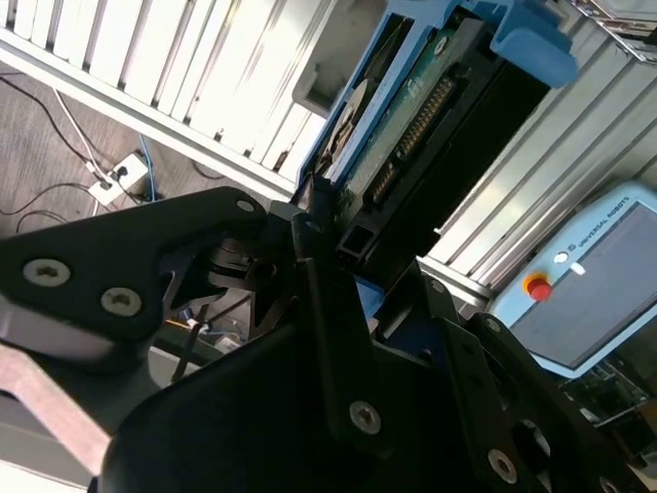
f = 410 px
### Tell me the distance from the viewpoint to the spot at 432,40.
12.2 centimetres.

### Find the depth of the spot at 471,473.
6.5 centimetres.

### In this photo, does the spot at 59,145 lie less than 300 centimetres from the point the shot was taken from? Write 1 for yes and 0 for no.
1

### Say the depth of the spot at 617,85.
45.9 centimetres.

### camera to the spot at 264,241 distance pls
11.2 centimetres.

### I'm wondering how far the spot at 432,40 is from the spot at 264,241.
7.9 centimetres.

